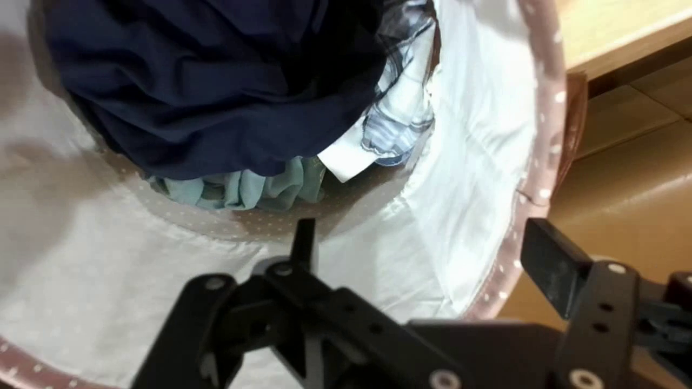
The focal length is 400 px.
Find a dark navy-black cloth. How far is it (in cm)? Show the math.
Pixel: (216, 102)
Opposite edges: (66, 90), (373, 90)
Apparent size = 373 − 66 = 307 px
Physical size ≈ 24.6 cm
Depth = focal length × physical size / apparent size = 400 × 24.6 / 307 = 32.1 cm
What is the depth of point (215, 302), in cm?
10.1
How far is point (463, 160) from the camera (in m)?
0.301
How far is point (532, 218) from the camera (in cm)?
15.7
